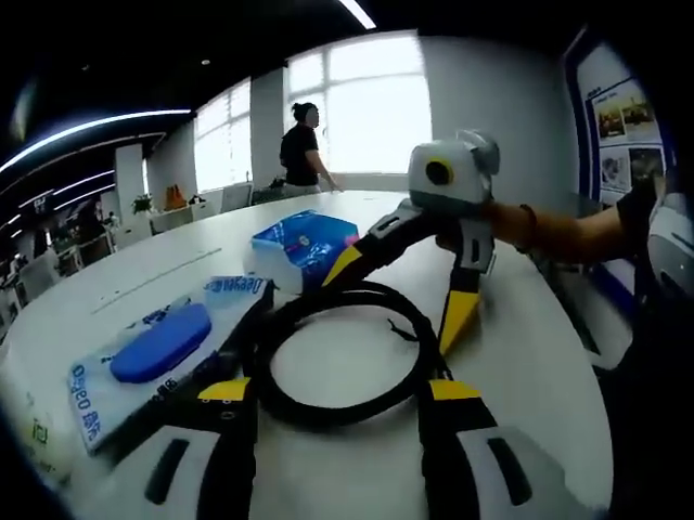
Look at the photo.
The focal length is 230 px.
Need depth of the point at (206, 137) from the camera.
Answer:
Roughly 323.9 cm.
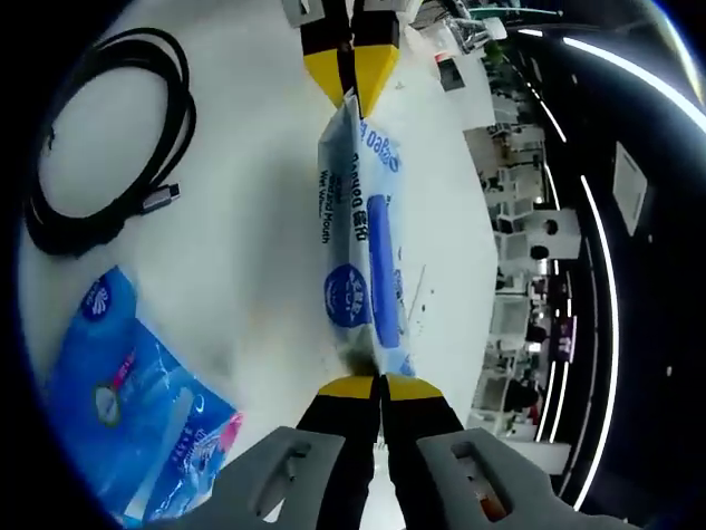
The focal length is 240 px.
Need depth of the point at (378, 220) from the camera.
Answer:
Roughly 11.8 cm.
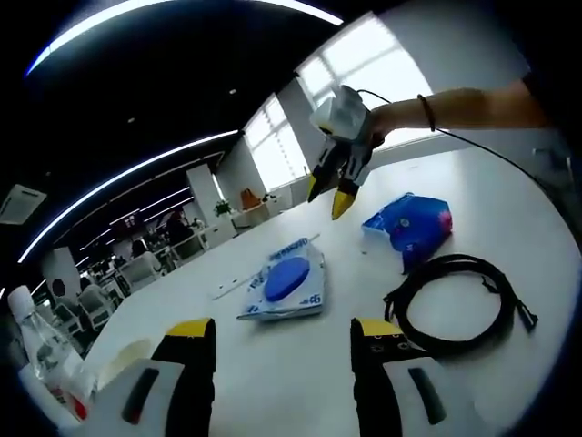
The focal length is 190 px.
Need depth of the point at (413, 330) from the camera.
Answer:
Roughly 11.1 cm.
